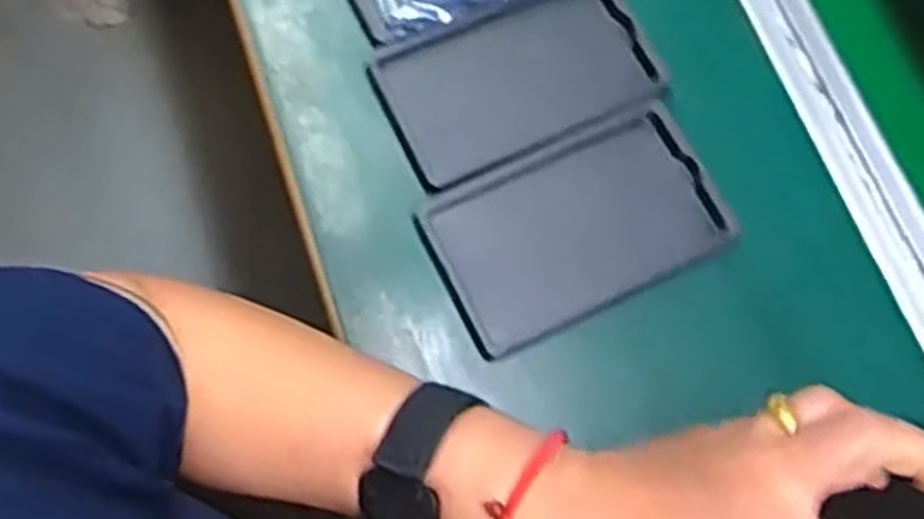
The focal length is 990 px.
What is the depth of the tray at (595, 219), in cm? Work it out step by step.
Endpoints: (448, 291), (700, 167)
Physical size ~ 15.8 cm
Size in the image = sqrt((700 - 448)**2 + (291 - 167)**2) = 281 px
Distance = focal length * physical size / size in the image = 990 * 15.8 / 281 = 55.7 cm
